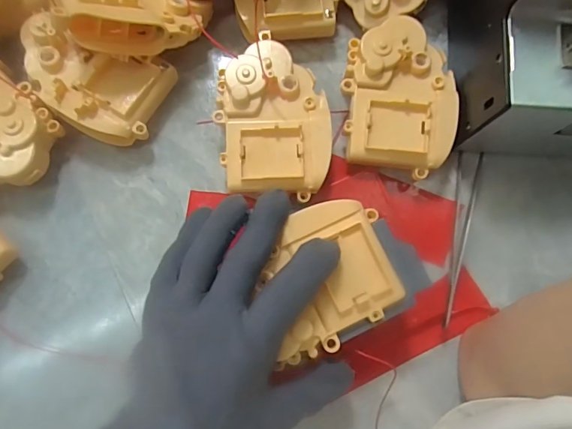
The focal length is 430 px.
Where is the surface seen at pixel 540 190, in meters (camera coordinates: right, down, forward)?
(0.183, -0.017, 0.306)

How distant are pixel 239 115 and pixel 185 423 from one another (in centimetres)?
17.8

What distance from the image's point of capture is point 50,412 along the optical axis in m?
0.279

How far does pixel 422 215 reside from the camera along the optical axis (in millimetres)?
298

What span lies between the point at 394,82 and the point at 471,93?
0.160ft

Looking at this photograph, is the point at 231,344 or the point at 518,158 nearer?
the point at 231,344

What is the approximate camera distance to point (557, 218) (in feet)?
0.989

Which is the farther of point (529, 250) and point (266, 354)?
point (529, 250)

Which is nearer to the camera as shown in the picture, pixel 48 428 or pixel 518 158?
pixel 48 428

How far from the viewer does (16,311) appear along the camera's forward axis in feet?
0.930

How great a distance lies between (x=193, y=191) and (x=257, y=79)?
0.289ft

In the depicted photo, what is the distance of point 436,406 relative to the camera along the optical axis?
27.9cm

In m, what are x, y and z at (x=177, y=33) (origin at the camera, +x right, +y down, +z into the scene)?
(-0.069, -0.115, 0.271)

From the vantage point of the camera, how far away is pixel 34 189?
0.959 ft

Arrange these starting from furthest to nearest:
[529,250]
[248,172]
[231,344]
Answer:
[529,250] > [248,172] > [231,344]

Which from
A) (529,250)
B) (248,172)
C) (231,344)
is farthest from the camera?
(529,250)

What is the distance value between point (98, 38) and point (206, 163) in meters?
0.100

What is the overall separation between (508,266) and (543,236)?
34mm

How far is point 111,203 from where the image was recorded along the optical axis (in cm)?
29.5

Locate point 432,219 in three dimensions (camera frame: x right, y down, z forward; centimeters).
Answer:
(10.2, 0.3, 29.7)

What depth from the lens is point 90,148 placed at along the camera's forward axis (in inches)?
11.87

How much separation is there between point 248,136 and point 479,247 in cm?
17.5

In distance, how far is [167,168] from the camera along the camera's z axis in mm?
301
